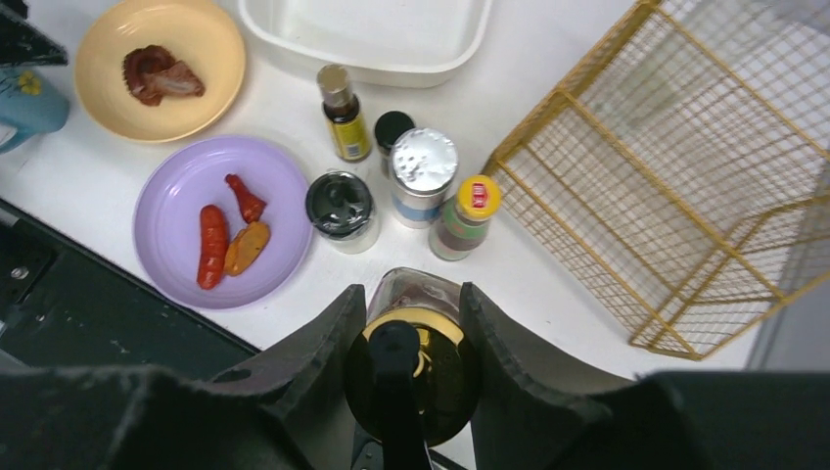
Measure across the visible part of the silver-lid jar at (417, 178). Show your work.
Physical span: about 5.2 cm
Opposite edges: (391, 178), (453, 178)
Apparent span = 453 - 391 = 62 px
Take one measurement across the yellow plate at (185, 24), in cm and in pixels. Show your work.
Physical span: about 19.6 cm
Opposite edges: (74, 70), (244, 70)
Apparent span = 244 - 74 = 170 px
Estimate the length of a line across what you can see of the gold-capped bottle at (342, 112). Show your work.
Physical span: about 3.3 cm
Opposite edges: (327, 118), (360, 107)
Apparent span = sqrt((360 - 327)^2 + (118 - 107)^2) = 35 px
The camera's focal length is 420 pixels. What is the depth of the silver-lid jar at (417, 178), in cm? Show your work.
Distance from the camera = focal length * physical span / apparent span = 420 * 5.2 / 62 = 35.2 cm
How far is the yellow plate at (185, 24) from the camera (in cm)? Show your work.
Distance from the camera = focal length * physical span / apparent span = 420 * 19.6 / 170 = 48.4 cm
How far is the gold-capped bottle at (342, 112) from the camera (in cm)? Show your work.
Distance from the camera = focal length * physical span / apparent span = 420 * 3.3 / 35 = 39.6 cm
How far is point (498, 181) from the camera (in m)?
0.509
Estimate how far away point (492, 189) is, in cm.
31.0
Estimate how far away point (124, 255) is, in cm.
48.2
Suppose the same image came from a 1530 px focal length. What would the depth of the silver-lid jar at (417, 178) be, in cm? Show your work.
Distance from the camera = focal length * physical span / apparent span = 1530 * 5.2 / 62 = 128.3 cm
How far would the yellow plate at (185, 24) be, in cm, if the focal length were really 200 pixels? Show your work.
Distance from the camera = focal length * physical span / apparent span = 200 * 19.6 / 170 = 23.1 cm
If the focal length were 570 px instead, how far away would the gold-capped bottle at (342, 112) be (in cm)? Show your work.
Distance from the camera = focal length * physical span / apparent span = 570 * 3.3 / 35 = 53.7 cm
